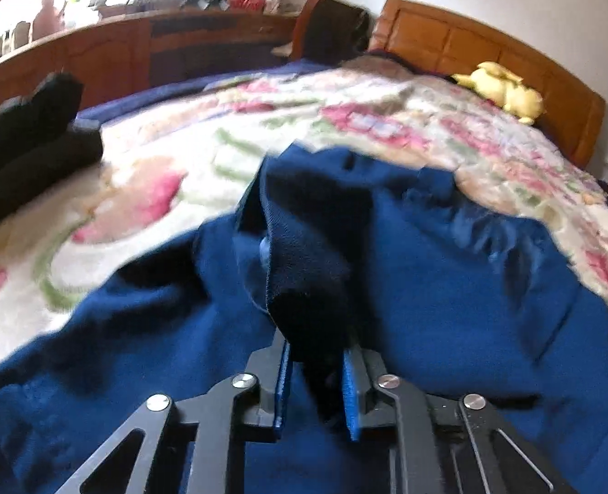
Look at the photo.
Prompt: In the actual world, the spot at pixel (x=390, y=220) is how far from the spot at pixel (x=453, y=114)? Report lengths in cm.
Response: About 83.2 cm.

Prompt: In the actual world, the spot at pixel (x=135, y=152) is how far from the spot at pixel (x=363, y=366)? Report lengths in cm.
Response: About 35.5 cm.

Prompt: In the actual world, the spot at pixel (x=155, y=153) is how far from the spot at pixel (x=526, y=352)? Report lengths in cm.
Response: About 42.8 cm.

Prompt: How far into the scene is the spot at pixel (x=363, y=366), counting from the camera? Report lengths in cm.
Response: About 8.3 cm.

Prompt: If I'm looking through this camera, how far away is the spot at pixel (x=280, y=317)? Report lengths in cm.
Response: About 9.4 cm.

